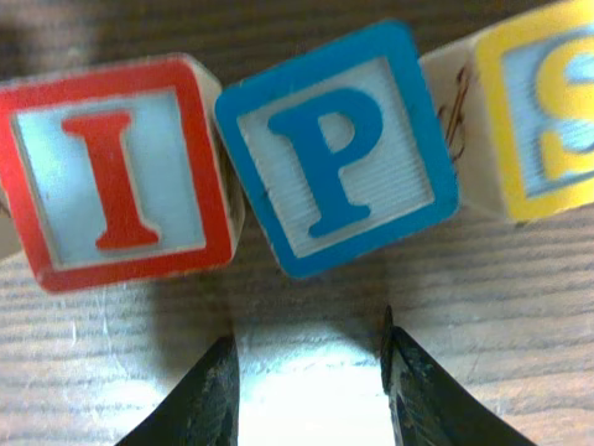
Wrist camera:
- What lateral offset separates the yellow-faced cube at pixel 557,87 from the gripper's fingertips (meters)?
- Best guess: 0.038 meters right.
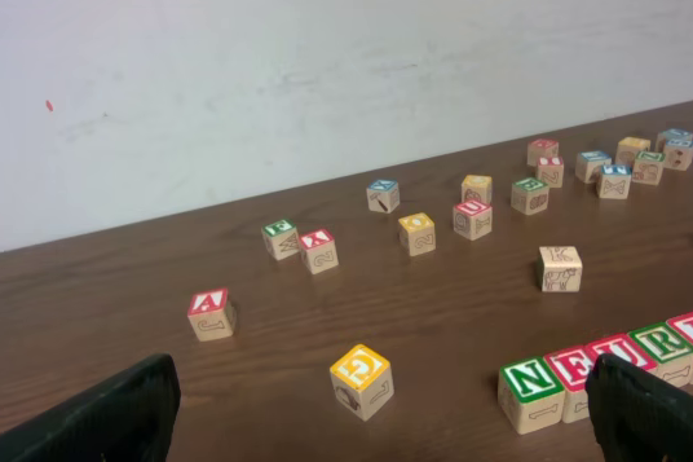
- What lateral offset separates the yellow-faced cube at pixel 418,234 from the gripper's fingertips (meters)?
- Best guess: 0.038 meters right.
